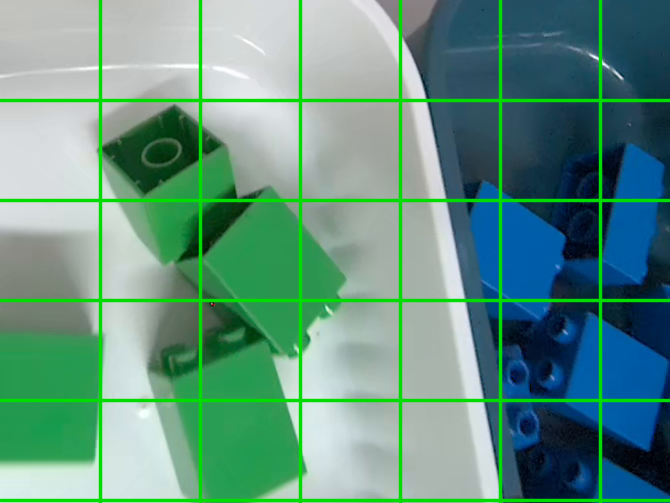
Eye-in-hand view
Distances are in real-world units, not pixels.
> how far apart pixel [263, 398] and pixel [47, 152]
about 3.9in
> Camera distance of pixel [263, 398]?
about 8.1in
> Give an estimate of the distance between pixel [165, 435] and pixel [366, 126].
about 4.4in
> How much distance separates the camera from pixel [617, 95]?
about 12.6in
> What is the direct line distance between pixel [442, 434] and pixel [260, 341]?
about 2.2in
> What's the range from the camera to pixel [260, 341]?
about 8.2in
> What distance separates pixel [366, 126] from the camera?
about 8.5in
